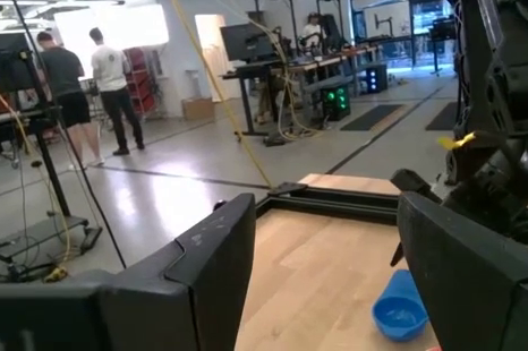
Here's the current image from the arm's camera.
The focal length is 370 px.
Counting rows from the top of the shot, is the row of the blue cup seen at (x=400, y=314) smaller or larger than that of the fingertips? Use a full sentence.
The row number is larger for the blue cup seen at (x=400, y=314).
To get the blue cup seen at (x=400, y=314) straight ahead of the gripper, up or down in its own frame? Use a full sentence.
In the gripper frame, the vertical direction toward the blue cup seen at (x=400, y=314) is down.
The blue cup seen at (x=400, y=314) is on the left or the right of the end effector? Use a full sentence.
With the gripper as reference, the blue cup seen at (x=400, y=314) sits to the right.
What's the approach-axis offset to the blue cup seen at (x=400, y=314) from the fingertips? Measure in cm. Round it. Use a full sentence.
Measured along the approach axis, the fingertips are short of the blue cup seen at (x=400, y=314) by 21 cm.
